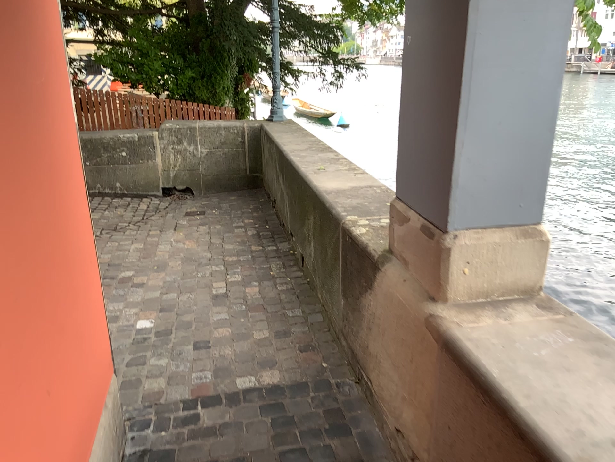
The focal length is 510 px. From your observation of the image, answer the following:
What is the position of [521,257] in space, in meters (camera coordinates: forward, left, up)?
(1.55, -0.66, -0.08)

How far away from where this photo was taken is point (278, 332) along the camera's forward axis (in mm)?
2783

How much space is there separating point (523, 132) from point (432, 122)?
0.25 meters

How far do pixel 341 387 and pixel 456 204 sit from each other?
1.15m

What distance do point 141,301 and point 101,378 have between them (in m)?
1.50

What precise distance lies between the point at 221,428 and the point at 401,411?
0.72 m

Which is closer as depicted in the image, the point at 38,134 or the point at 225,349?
the point at 38,134

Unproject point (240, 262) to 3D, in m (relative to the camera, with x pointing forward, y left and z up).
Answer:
(3.83, 0.46, -0.23)

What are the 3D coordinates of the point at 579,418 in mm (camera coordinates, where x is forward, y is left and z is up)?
(1055, -569, -385)

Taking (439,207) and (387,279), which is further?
(387,279)

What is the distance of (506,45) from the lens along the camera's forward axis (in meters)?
1.35

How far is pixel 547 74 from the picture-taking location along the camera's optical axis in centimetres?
139

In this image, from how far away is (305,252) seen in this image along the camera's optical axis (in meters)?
3.51

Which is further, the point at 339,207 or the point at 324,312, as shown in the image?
the point at 324,312

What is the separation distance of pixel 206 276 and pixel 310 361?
131cm

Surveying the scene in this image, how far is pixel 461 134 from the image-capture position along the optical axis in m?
1.41

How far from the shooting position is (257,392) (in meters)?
2.26

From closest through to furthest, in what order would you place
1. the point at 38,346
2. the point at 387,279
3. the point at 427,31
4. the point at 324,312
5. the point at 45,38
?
1. the point at 38,346
2. the point at 45,38
3. the point at 427,31
4. the point at 387,279
5. the point at 324,312

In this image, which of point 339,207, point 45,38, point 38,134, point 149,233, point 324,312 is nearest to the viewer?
point 38,134

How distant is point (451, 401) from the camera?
136cm

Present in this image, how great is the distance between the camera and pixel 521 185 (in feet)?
4.91

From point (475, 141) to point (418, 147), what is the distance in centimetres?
22

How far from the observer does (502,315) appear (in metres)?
1.48
